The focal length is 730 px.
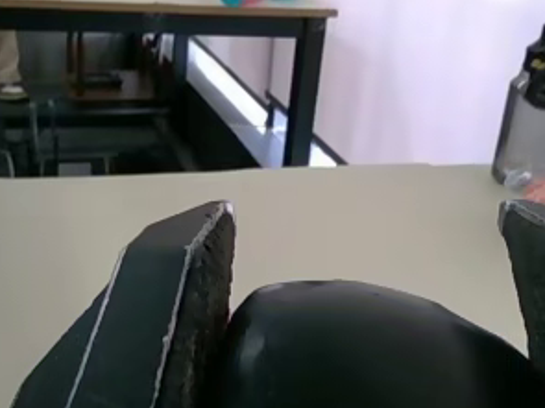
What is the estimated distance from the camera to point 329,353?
2.92 inches

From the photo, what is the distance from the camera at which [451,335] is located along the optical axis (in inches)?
3.13

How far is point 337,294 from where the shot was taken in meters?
0.085

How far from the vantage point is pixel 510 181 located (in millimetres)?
912

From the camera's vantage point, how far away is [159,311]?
0.223ft

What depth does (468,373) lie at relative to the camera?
7.4 cm

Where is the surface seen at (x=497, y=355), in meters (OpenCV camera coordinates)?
(0.025, 0.017, 0.079)

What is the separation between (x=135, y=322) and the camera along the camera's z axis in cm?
6.7

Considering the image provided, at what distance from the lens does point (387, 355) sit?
0.243 ft

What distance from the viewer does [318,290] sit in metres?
0.086
